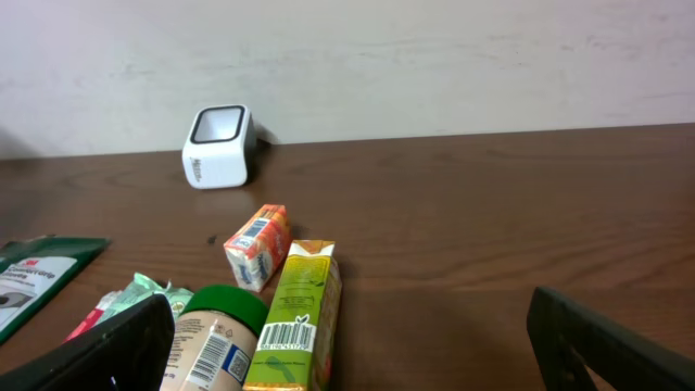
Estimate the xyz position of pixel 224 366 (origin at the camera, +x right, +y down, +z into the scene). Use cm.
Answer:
(-7.0, 10.1, 20.5)

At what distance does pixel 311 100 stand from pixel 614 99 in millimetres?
483

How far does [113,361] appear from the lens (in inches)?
2.77

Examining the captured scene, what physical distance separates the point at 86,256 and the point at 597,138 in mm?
716

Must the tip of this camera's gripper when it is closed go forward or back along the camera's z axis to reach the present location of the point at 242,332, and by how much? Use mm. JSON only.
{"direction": "forward", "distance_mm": 132}

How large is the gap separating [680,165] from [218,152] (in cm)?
61.0

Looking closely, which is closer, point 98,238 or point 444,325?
point 444,325

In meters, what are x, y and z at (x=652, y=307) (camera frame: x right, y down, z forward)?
(0.245, 0.091, 0.277)

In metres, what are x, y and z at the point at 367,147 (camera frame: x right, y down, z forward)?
(0.039, -0.078, 0.590)

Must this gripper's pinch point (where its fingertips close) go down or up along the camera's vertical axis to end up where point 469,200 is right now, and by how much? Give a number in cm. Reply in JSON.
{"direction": "up", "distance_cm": 2.7}

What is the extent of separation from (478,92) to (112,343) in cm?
58.8

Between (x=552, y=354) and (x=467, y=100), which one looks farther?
(x=467, y=100)

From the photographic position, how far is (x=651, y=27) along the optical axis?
49.9cm

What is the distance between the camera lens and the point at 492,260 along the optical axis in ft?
1.11

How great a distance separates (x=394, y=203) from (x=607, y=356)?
0.37m

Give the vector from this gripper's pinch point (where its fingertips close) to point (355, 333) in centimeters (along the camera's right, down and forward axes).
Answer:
(0.9, 7.7, 18.6)

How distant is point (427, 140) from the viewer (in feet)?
1.94

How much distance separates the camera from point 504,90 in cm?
55.6

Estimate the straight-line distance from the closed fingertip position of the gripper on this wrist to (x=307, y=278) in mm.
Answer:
167

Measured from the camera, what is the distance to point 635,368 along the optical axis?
0.06 metres

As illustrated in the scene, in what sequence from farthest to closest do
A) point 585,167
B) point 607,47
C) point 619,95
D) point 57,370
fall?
point 619,95 → point 607,47 → point 585,167 → point 57,370

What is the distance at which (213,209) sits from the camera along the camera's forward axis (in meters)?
0.46

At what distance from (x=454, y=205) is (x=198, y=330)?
31.1 cm

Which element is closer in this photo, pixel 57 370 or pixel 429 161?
pixel 57 370

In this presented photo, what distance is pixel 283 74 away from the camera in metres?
0.57

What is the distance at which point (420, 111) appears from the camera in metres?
0.58

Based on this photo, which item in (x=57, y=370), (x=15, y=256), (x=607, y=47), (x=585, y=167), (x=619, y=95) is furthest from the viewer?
(x=619, y=95)
